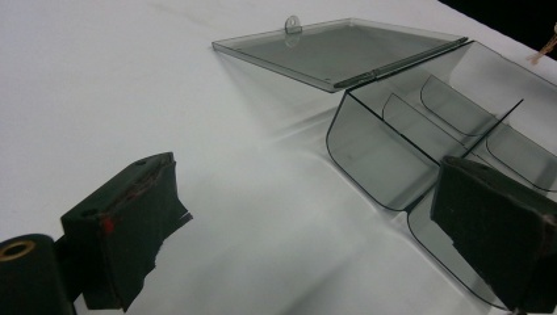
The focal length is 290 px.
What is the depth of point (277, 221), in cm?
14.0
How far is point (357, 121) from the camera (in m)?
0.15
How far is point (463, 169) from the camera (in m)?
0.08
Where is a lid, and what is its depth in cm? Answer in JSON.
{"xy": [311, 45], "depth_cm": 26.6}
